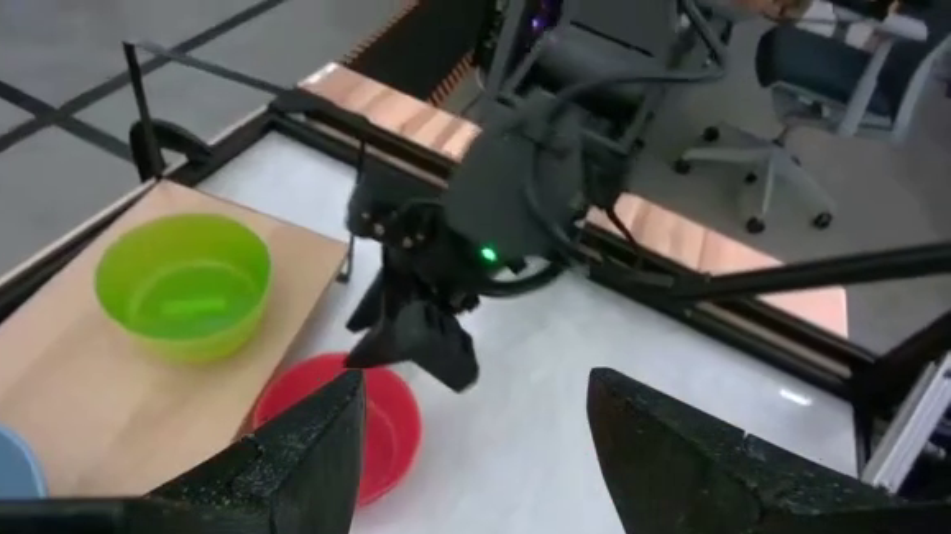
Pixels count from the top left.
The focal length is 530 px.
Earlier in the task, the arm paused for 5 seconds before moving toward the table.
Along the gripper's axis, how far is the green bowl at column 183, row 288 ahead of the jaws? Measure in inches. Answer in JSON.
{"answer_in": 12.0}
left/right distance from the fingertips to the green bowl at column 183, row 288
Measure in inches. Answer in JSON. Positive means right.
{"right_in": -8.2}
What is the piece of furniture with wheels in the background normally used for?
Sitting on
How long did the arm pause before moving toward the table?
The arm paused for 5 seconds.
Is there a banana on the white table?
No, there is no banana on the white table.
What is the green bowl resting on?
The green bowl is on a light wooden board.
